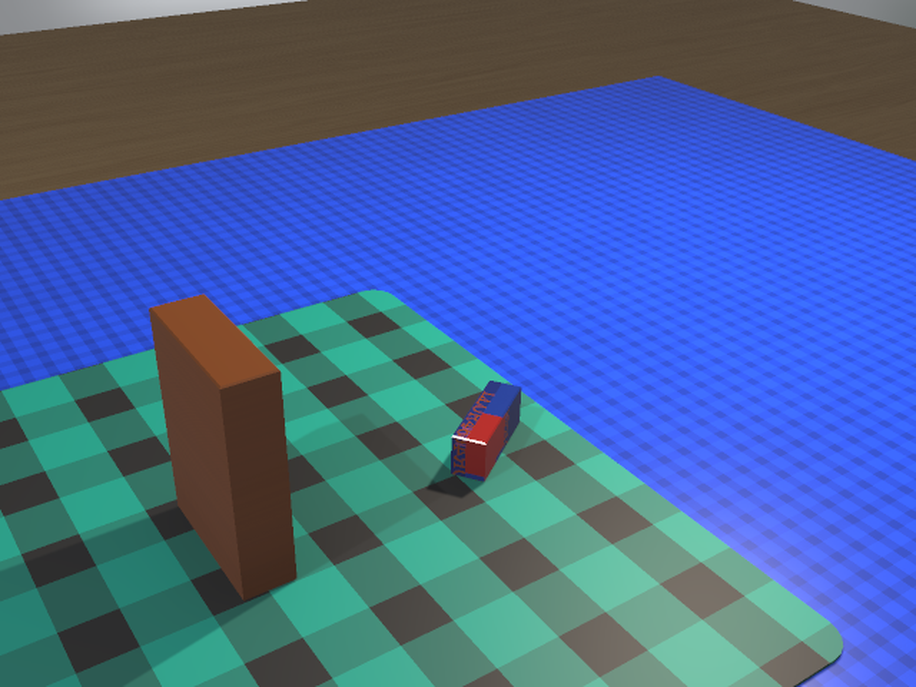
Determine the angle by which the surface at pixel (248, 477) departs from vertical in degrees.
0 deg
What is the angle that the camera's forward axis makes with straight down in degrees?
60 deg
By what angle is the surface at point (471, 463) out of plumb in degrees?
0 deg
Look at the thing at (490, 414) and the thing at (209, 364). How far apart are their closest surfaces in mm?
103 mm
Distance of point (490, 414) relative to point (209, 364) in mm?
177 mm
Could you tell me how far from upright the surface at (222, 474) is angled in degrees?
0 deg
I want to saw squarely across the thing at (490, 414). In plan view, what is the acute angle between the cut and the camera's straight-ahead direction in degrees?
69 deg
